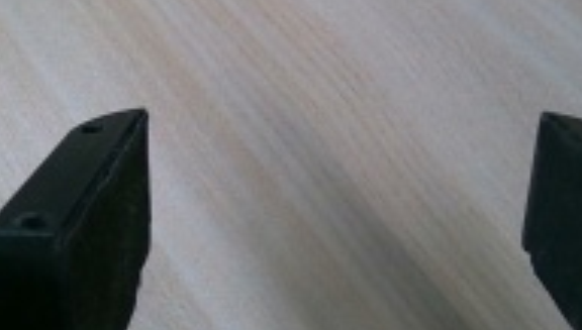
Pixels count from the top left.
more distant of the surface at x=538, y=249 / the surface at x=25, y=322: surface at x=538, y=249
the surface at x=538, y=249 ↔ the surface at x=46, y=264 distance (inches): 2.8
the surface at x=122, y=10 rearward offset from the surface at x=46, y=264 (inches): 3.3
